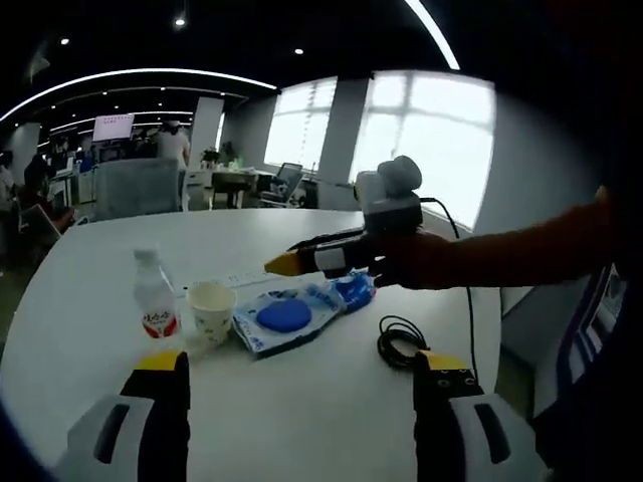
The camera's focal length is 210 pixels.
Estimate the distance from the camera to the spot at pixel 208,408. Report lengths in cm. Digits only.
19.3
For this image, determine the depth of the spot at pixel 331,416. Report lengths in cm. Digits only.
21.8
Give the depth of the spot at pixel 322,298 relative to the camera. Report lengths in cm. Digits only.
42.6
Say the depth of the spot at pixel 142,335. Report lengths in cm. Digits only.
25.2
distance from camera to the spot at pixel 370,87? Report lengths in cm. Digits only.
200.9
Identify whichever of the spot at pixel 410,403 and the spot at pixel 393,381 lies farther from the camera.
spot at pixel 393,381
